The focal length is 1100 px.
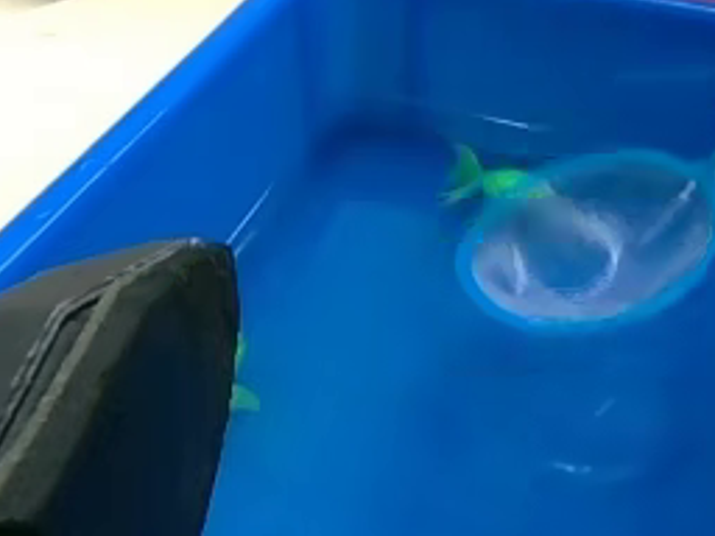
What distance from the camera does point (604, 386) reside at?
11.33 inches

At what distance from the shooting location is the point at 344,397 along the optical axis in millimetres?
294

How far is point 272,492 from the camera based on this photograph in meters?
0.269

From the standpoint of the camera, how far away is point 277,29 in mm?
343

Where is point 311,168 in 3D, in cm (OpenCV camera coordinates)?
(-1.5, -3.3, 38.1)

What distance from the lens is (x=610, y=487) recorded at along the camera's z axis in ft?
0.860

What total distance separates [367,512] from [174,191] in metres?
0.101

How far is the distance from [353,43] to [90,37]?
16.7 centimetres

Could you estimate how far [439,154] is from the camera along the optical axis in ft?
1.258

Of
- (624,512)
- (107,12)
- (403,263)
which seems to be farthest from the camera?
(107,12)

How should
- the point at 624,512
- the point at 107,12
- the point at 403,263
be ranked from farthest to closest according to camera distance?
the point at 107,12 → the point at 403,263 → the point at 624,512

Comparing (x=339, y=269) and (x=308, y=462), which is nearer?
(x=308, y=462)

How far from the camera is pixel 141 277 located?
0.080 m

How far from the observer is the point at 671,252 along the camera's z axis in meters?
0.321

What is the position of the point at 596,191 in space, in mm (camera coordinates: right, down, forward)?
(77, -25, 349)

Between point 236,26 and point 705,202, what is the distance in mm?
149

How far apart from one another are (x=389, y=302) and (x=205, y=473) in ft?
0.774

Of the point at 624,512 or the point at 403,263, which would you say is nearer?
the point at 624,512

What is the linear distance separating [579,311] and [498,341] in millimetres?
25

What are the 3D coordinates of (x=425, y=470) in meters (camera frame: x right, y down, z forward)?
(0.017, 0.050, 0.271)

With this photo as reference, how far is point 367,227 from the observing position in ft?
1.165

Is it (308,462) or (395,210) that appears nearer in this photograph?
(308,462)

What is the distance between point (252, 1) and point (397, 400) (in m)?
0.133
